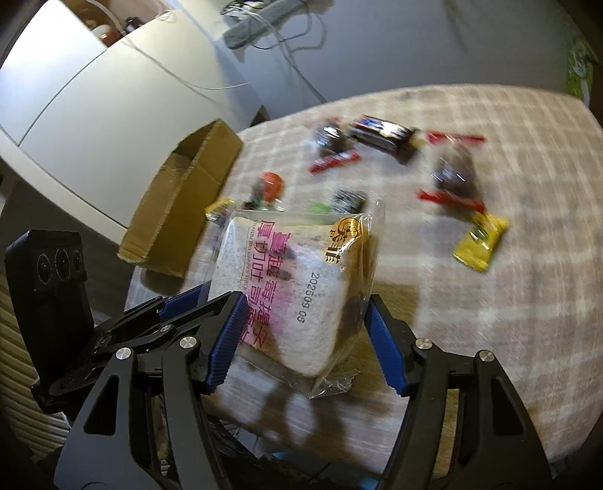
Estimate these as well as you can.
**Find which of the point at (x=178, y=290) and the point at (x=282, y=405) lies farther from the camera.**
the point at (x=178, y=290)

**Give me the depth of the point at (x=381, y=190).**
about 7.8 inches

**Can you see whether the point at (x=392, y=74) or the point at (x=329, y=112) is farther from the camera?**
the point at (x=392, y=74)

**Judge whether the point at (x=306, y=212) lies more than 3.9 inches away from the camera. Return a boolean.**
true

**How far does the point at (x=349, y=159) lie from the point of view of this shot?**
about 9.0 inches

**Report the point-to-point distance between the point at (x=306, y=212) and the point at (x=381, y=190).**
about 3.0 inches

